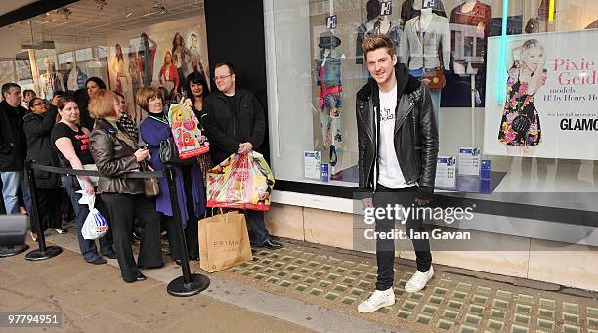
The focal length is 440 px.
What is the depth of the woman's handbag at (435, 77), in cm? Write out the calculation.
Edge pixels: (422, 78), (445, 78)
Real size ≈ 21.1 cm
Apparent size = 445 - 422 = 23 px
Distance from the camera = focal length × real size / apparent size = 440 × 21.1 / 23 = 403.7 cm
